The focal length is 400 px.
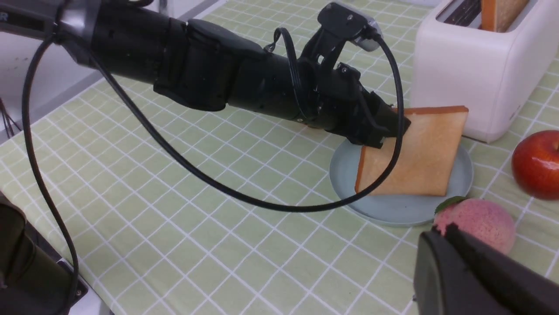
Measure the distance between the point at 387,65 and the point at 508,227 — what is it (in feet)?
1.372

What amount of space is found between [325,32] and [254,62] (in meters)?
0.088

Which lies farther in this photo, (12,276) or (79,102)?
(79,102)

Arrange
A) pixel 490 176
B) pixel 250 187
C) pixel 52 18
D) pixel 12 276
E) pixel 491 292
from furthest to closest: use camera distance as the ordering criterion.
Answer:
pixel 250 187 → pixel 490 176 → pixel 12 276 → pixel 52 18 → pixel 491 292

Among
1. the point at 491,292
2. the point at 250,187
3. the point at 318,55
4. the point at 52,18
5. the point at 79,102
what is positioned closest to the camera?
the point at 491,292

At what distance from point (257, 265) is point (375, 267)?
0.146 meters

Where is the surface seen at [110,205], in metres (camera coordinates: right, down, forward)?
(-0.283, 0.066, 0.635)

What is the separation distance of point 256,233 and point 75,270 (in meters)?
0.249

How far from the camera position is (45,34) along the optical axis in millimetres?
308

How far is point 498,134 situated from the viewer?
52.5cm

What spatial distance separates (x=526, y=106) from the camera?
595mm

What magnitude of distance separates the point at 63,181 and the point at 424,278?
2.439ft

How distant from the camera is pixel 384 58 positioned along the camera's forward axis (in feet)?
2.462

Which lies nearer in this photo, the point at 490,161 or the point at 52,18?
the point at 52,18

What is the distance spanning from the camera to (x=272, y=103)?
376 millimetres

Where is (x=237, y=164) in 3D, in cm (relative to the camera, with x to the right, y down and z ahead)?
(-8.2, 0.0, 63.8)

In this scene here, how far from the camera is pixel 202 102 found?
0.352 meters

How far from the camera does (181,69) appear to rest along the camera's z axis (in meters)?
0.336

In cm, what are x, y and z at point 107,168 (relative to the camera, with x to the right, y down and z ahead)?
(-31.9, 0.6, 70.3)

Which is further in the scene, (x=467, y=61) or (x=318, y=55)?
(x=467, y=61)

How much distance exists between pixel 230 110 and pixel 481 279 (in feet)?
2.269

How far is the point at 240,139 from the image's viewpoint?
0.681 meters

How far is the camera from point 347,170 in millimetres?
569
